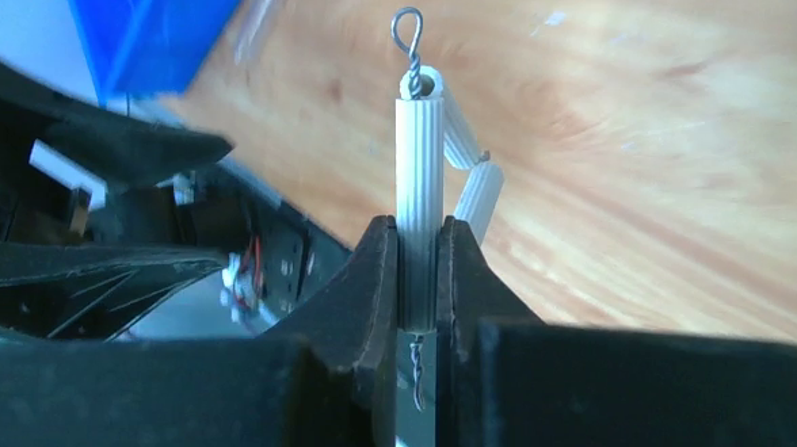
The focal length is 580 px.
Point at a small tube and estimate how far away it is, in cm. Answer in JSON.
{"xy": [408, 211], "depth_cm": 13.9}
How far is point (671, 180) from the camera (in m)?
0.281
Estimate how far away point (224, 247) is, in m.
0.518
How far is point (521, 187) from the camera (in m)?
0.344
